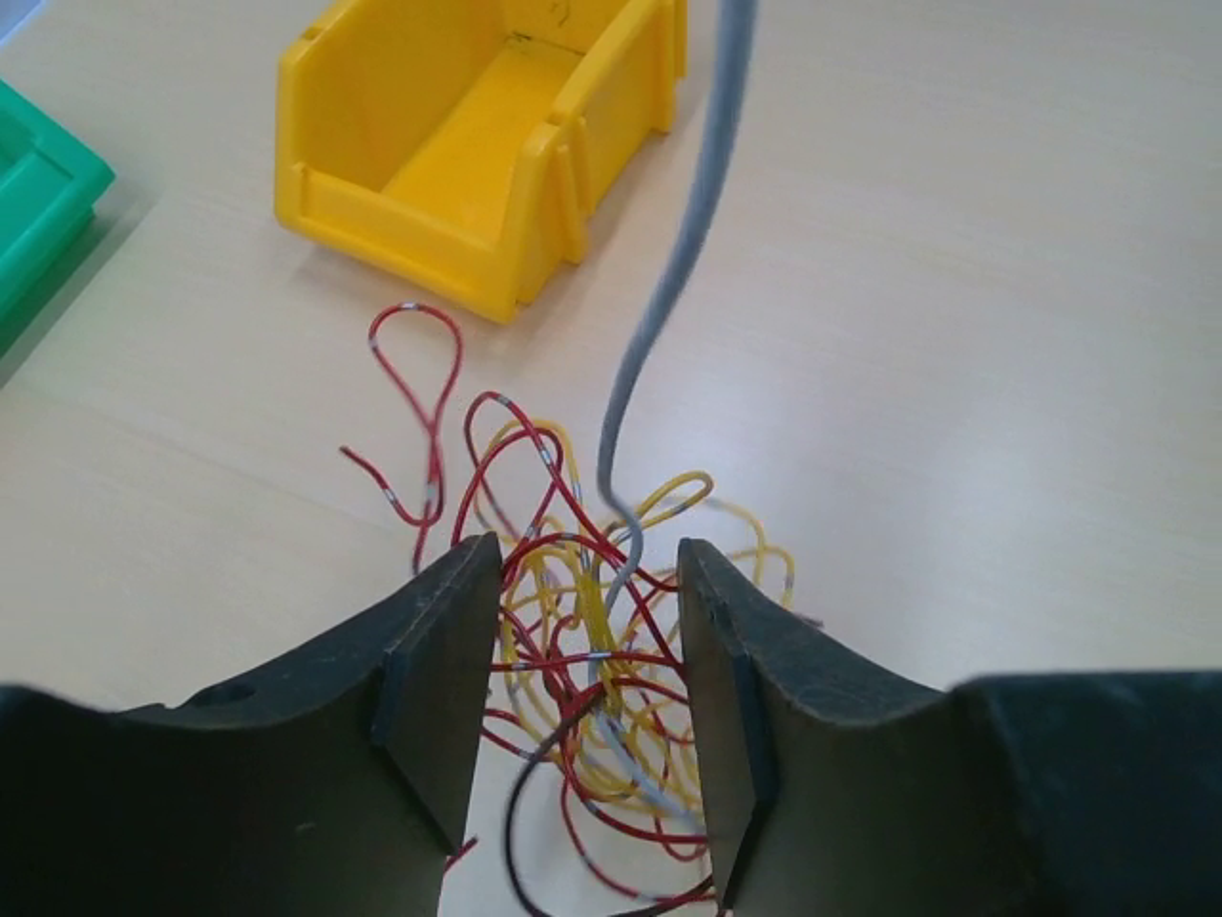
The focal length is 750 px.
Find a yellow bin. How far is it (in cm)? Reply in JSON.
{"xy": [455, 134], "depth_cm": 37.1}
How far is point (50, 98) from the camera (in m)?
0.400
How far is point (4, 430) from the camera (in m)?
0.315
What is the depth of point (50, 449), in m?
0.310
